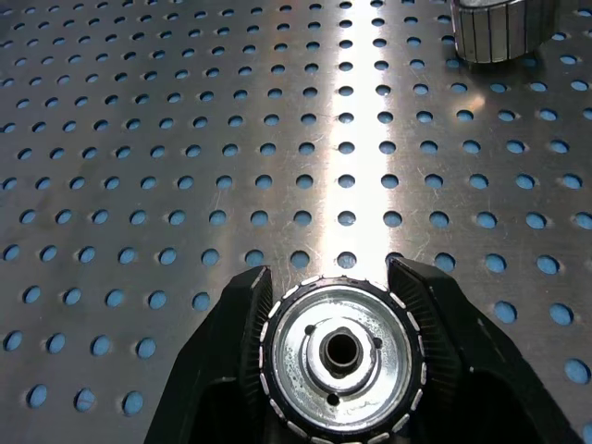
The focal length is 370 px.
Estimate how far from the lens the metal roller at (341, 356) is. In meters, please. 0.085 metres
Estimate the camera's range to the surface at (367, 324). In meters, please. 0.088 metres
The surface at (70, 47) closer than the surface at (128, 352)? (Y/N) N
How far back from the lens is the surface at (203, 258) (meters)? 0.127 metres
